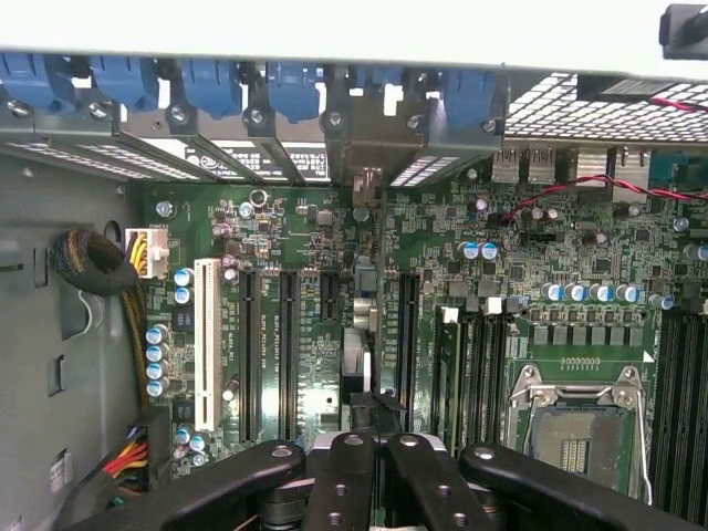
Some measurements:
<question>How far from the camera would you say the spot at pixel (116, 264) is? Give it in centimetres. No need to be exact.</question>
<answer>18 cm.</answer>
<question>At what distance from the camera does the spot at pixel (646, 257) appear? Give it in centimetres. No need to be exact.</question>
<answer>23 cm.</answer>
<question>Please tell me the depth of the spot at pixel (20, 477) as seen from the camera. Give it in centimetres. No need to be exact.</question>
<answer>15 cm.</answer>
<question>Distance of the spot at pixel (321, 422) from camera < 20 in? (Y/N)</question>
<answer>Y.</answer>
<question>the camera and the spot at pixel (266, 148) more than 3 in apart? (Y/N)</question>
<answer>Y.</answer>
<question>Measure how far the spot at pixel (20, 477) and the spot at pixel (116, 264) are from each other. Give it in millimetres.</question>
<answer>83 mm.</answer>
